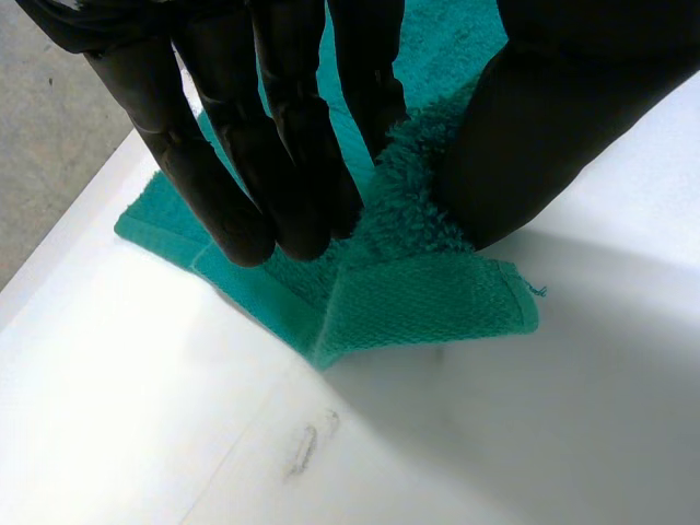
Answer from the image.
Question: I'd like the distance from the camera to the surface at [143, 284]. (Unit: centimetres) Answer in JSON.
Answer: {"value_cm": 27.1}

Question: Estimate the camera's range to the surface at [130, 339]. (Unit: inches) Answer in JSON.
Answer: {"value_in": 9.6}

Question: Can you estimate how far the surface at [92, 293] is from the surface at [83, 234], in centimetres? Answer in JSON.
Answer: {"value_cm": 14.5}

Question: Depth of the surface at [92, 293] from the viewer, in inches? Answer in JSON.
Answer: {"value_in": 12.5}

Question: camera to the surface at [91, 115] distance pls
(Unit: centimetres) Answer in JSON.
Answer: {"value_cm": 55.4}

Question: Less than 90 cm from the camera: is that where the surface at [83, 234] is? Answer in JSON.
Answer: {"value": true}

